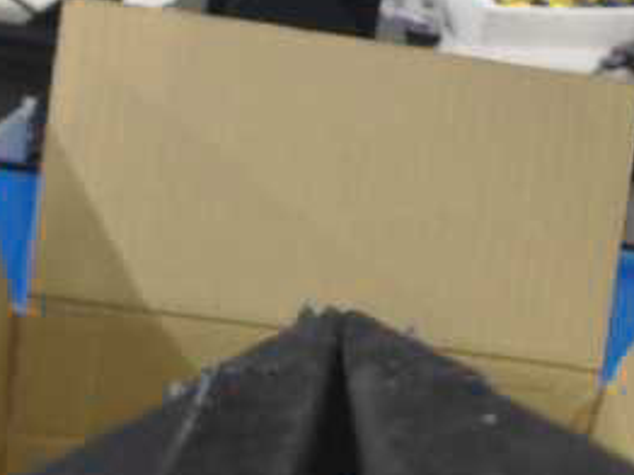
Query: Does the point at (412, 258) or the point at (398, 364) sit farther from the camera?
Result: The point at (412, 258)
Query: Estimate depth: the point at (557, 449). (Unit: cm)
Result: 11.3 centimetres
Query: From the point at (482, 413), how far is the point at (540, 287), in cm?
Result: 33.5 centimetres
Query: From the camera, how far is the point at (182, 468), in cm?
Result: 10.8 centimetres
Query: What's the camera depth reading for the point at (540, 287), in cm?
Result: 45.2 centimetres
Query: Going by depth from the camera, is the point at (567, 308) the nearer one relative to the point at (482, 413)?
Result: No
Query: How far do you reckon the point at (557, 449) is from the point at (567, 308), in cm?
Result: 34.7 centimetres
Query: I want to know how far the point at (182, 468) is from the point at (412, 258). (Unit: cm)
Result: 34.5 centimetres
